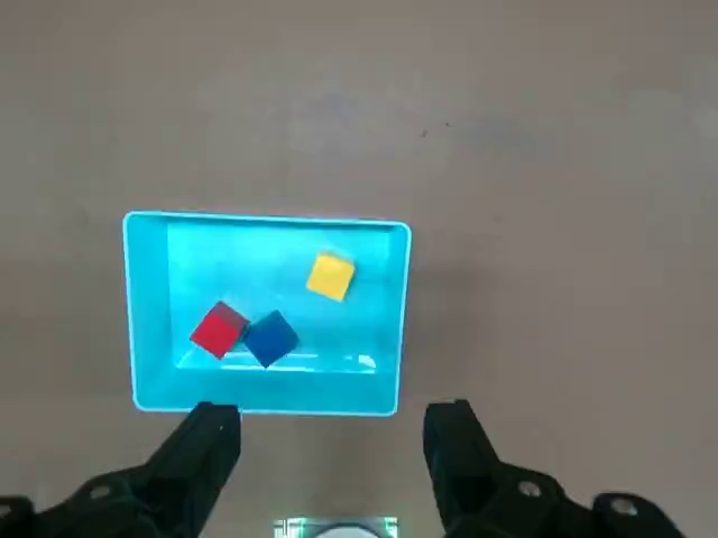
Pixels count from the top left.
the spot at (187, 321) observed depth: 60.1 centimetres
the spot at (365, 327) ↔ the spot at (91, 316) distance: 37.9 centimetres
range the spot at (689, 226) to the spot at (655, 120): 16.1 centimetres
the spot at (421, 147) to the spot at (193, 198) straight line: 30.7 centimetres
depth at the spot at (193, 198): 56.9 centimetres
